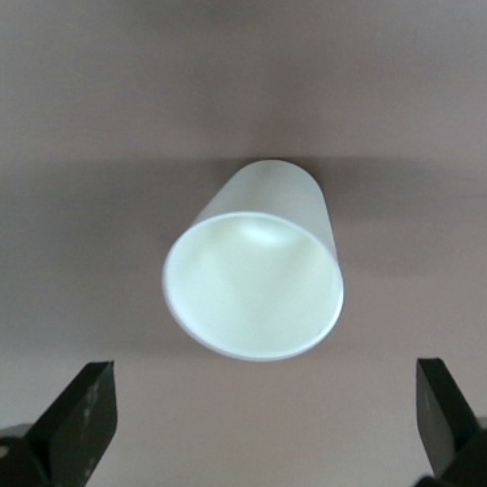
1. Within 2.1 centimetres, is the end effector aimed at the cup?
Yes
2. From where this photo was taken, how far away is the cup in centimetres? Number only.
26
